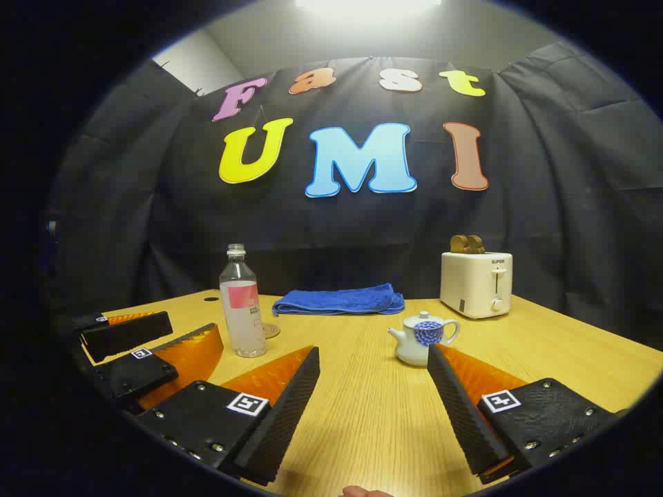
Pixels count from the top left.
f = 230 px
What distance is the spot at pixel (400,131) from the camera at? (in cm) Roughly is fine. approx. 51 centimetres
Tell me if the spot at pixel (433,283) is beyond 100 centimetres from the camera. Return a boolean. false
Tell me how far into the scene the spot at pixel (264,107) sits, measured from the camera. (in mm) approx. 578 millimetres
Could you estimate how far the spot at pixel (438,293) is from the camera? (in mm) approx. 530 millimetres
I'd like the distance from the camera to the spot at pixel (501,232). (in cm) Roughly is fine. approx. 49 centimetres
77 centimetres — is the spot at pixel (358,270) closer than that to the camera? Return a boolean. true
